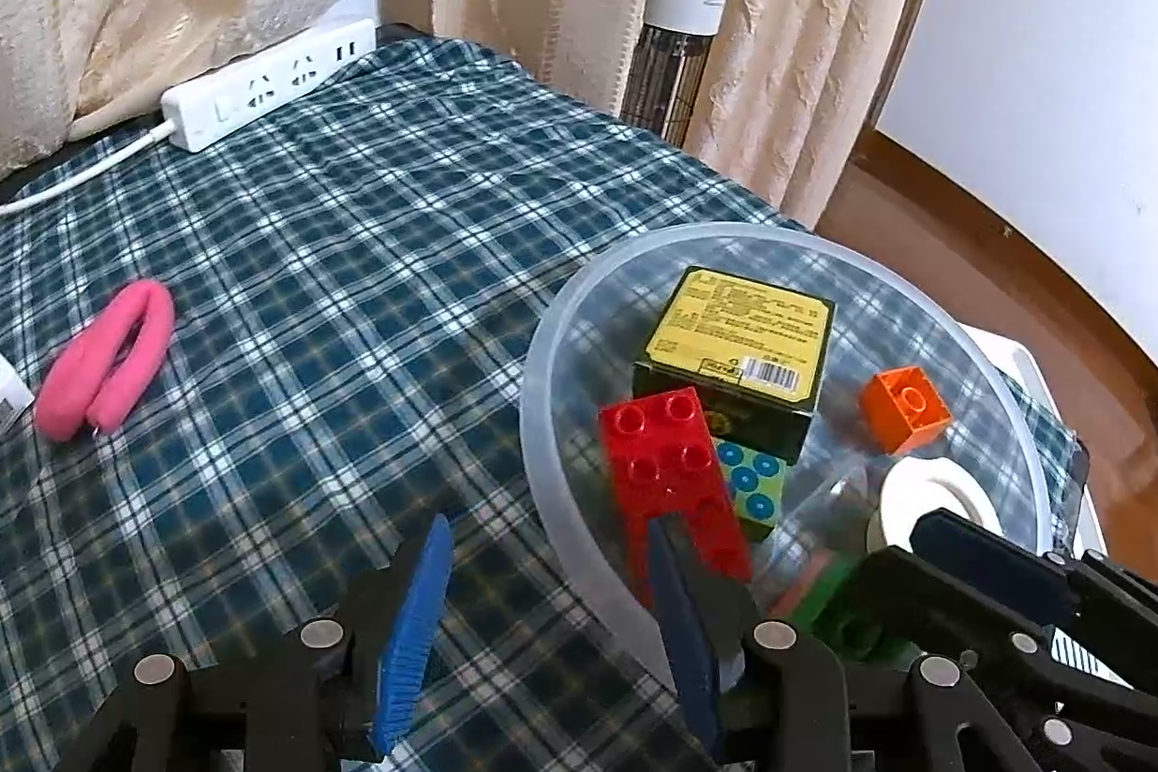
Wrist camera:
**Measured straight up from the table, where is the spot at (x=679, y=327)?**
Around 3.1cm.

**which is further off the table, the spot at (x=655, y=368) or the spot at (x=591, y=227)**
The spot at (x=655, y=368).

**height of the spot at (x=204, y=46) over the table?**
Around 6.7cm.

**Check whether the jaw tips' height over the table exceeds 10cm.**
No.

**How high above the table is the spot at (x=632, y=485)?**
Around 3.0cm.

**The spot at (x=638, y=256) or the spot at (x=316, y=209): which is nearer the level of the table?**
The spot at (x=316, y=209).

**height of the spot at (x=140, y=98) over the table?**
Around 3.6cm.

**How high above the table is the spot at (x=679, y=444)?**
Around 3.4cm.

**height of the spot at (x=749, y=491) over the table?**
Around 1.7cm.

